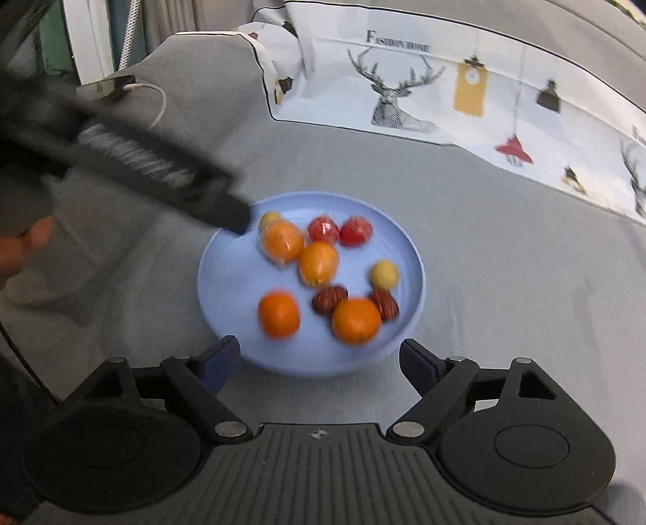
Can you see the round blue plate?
yes
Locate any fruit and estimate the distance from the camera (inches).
(318, 263), 10.2 inches
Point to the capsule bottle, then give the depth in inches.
no capsule bottle in view
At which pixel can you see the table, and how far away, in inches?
(504, 250), 12.0 inches
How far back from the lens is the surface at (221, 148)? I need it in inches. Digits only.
15.7
